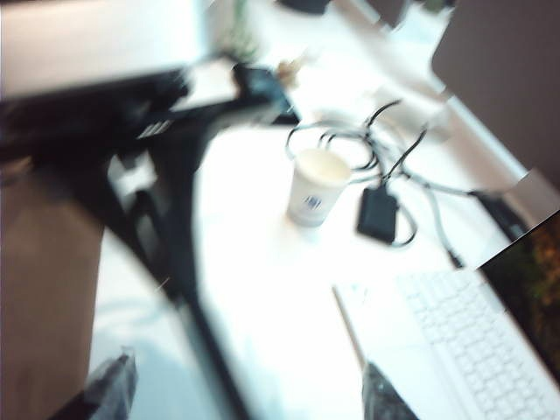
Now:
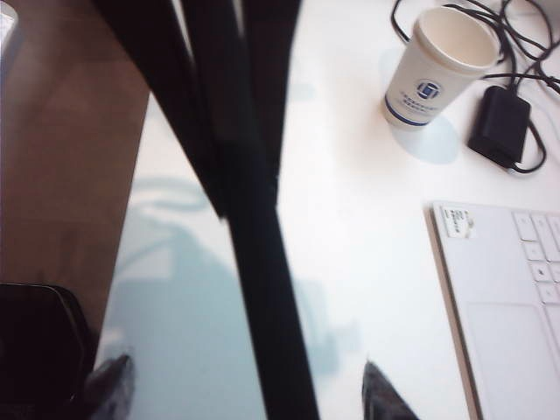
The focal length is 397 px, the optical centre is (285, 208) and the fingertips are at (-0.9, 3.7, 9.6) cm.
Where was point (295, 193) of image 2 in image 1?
[228, 290]
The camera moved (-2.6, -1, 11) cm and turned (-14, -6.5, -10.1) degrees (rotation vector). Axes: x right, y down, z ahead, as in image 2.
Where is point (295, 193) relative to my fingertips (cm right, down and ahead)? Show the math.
Match in image 1: (228, 290)
Lens distortion: small
With the camera's turn undone = (228, 290) rotated by (14, 6.5, 10.1) degrees = (269, 185)
Parallax in x = 269 - 295 = -26 px
Pixels from centre = 269 - 285 = -16 px
Depth = (focal length × move right - pixels from centre × move ahead) / parallax = (397 × (-2.6) - (-16) × 11) / (-26) = (-1032.2 - (-176)) / (-26) = -856.2 / (-26) = 32.9 cm
Right of the camera = (x - centre x) × depth / focal length = (295 - 285) × 32.9 / 397 = 0.8 cm
Down from the camera = (y - centre y) × depth / focal length = (193 - 208) × 32.9 / 397 = -1.2 cm
Offset = (right, down, depth) - fingertips = (0.8, -1.2, 32.9) - (-0.9, 3.7, 9.6) = (1.7, -4.9, 23.3) cm
Would closing now pinch that exact spot? no
